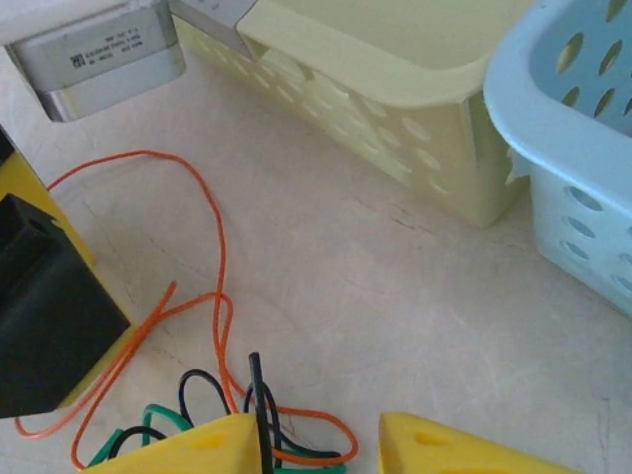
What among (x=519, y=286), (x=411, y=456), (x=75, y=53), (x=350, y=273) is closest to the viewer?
(x=411, y=456)

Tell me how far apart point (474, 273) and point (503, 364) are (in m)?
0.030

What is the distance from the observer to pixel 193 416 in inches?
7.00

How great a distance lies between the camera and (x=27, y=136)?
0.283 m

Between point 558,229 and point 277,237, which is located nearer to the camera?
point 558,229

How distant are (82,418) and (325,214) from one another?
0.123 metres

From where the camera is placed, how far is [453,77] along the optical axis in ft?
0.317

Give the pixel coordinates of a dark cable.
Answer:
[266,452]

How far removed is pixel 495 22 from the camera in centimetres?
20.1

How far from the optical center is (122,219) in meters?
0.230

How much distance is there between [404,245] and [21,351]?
4.77 inches

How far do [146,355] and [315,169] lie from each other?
0.098 meters

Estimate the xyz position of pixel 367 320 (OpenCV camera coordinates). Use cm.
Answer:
(1.7, 2.8, 17.0)

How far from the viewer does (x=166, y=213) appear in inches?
8.75

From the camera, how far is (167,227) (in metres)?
0.218

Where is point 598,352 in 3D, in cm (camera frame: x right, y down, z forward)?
(8.0, 3.3, 14.3)

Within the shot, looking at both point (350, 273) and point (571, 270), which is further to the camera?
point (350, 273)

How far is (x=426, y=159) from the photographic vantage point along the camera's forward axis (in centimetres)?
14.1
